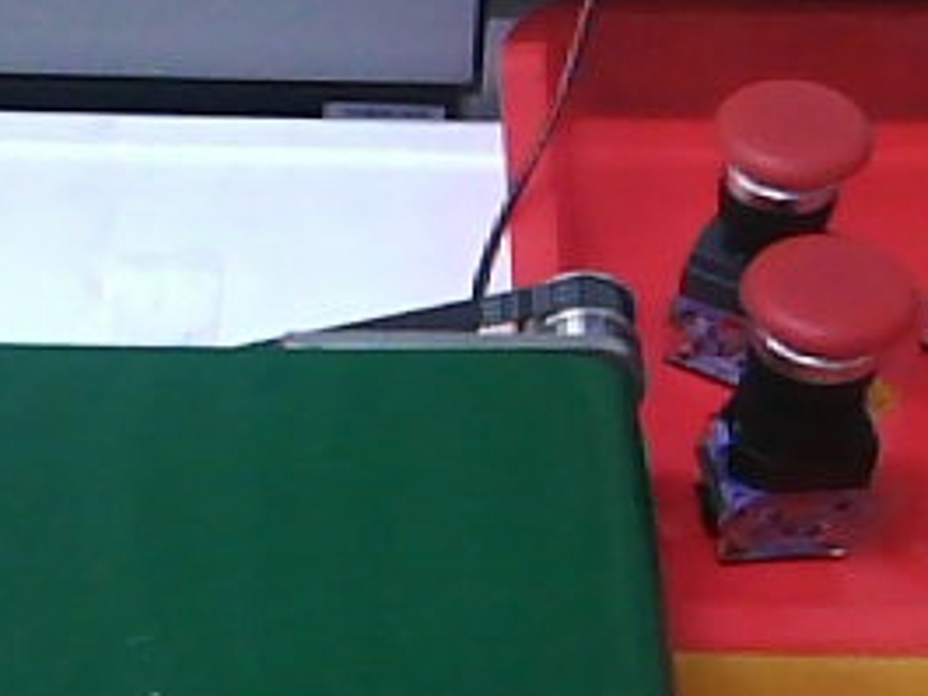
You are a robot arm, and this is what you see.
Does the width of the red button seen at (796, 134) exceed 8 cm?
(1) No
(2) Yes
1
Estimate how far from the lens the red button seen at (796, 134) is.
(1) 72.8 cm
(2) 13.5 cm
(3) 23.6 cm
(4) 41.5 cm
4
